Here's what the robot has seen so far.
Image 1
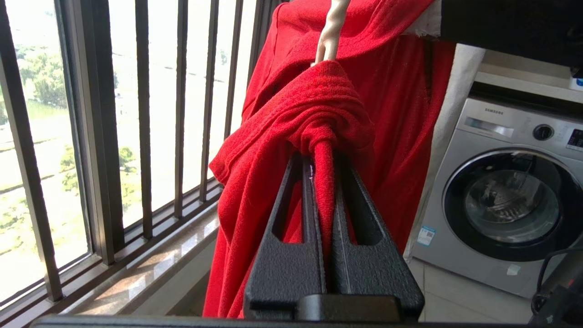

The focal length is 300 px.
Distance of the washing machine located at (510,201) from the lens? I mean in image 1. Roughly 1.37 metres.
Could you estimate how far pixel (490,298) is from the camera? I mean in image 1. 1.34 metres.
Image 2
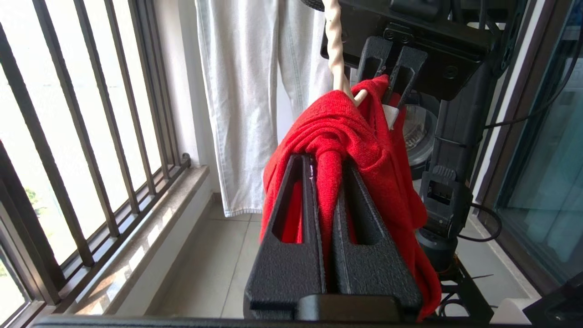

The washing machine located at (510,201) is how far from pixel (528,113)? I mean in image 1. Roughly 0.43 metres in a straight line.
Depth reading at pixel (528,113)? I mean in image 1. 1.17 metres from the camera.
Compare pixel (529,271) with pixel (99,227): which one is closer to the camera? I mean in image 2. Pixel (99,227) is closer.
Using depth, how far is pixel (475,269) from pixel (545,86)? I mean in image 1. Around 0.86 metres, point to point.
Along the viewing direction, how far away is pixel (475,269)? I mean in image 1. I'd estimate 1.40 metres.
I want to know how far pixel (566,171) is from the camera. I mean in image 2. Close to 1.26 metres.
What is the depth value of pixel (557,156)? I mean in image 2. About 1.30 metres.
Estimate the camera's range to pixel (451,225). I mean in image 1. Roughly 1.33 metres.
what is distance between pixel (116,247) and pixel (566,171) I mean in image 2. About 1.83 metres apart.
